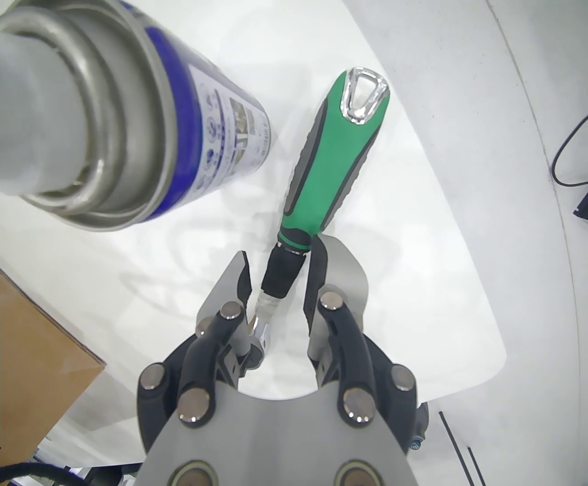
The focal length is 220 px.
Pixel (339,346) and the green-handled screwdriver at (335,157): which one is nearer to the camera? Pixel (339,346)
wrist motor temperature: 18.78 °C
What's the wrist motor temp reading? 18.78 °C
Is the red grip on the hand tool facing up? The tool's grip is green and dark grey, not red.
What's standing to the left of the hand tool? A can with a blue and white label is standing to the left of the tool.
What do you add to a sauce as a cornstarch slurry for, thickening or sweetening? Thickening
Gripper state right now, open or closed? Open
